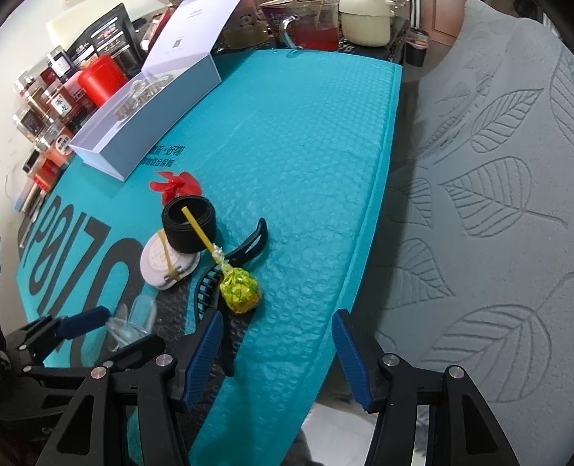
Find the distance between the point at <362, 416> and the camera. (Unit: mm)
about 221 mm

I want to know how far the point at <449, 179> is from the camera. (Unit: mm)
about 239 mm

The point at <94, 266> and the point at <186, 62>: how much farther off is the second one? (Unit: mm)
about 101 mm

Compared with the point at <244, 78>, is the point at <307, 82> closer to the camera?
yep

